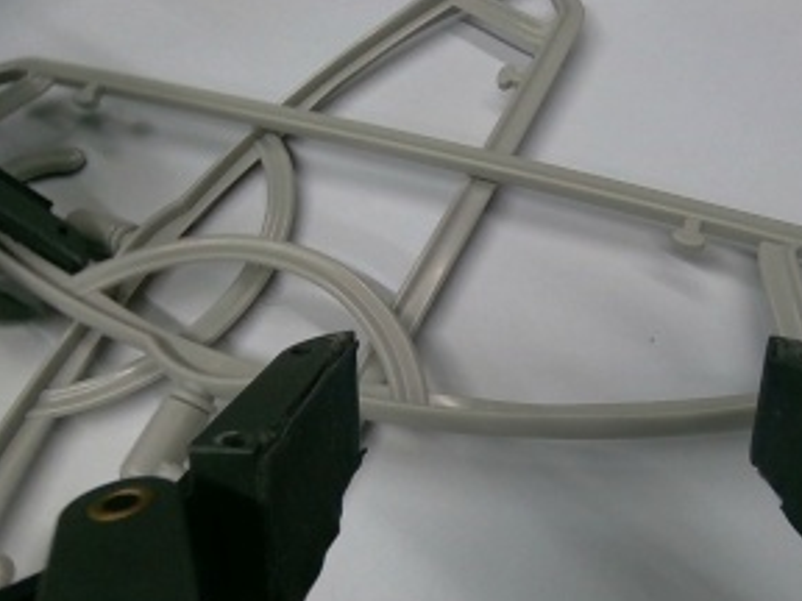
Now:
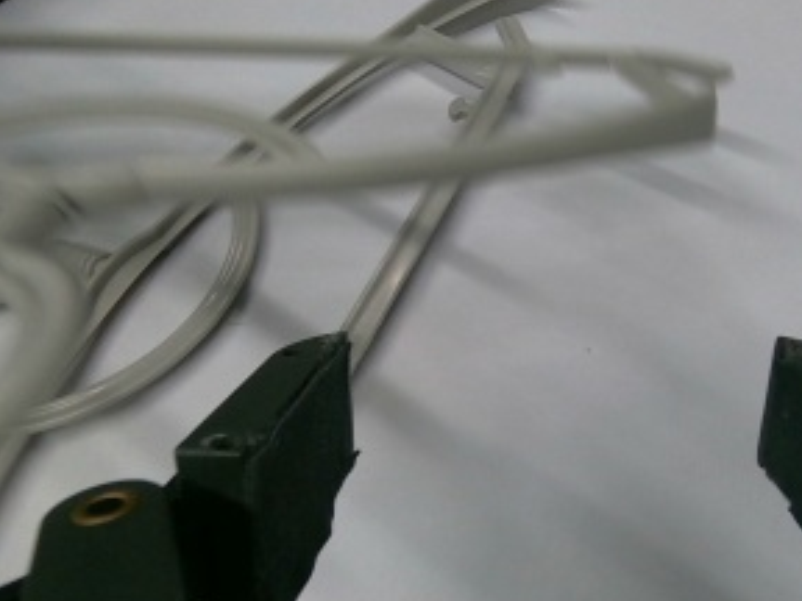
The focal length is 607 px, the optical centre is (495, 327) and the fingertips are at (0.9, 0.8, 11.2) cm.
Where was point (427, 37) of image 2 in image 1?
out of view
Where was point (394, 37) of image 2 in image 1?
[432, 0]
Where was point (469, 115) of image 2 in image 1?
[519, 84]
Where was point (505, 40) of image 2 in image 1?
[557, 4]
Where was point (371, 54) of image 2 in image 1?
[406, 19]
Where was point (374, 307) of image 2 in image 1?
[422, 288]
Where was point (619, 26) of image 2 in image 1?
out of view
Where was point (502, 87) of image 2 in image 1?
[555, 54]
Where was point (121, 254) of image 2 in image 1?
[149, 227]
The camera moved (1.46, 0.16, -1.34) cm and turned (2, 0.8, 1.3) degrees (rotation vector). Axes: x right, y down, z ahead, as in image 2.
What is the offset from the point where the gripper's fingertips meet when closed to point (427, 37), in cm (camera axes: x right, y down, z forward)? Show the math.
Match in image 1: out of view, so can't triangulate
Depth ≈ 27.0 cm
Right of the camera = (x − centre x) × depth / focal length = (427 − 495) × 27.0 / 607 = -3.0 cm
Down from the camera = (y − centre y) × depth / focal length = (37 − 327) × 27.0 / 607 = -12.9 cm
Offset = (right, down, depth) − fingertips = (-3.0, -12.9, 27.0) − (0.9, 0.8, 11.2) = (-3.9, -13.7, 15.8) cm
Between the fingers? no
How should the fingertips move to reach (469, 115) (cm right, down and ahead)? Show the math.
Match in image 1: (519, 84)
Lens distortion: small
Without the rotation = (519, 84) rotated by (-2, -0.8, -1.3) degrees = (505, 108)
Parallax in x = 505 − 469 = 36 px
Pixels from centre = 505 − 495 = 10 px
Depth = (focal length × move right − pixels from centre × move ahead) / parallax = (607 × 1.46 − 10 × (-1.34)) / 36 = (886.22 − (-13.4)) / 36 = 899.62 / 36 = 25.0 cm
Right of the camera = (x − centre x) × depth / focal length = (469 − 495) × 25.0 / 607 = -1.1 cm
Down from the camera = (y − centre y) × depth / focal length = (115 − 327) × 25.0 / 607 = -8.7 cm
Offset = (right, down, depth) − fingertips = (-1.1, -8.7, 25.0) − (0.9, 0.8, 11.2) = (-2.0, -9.5, 13.8) cm
Between the fingers? no
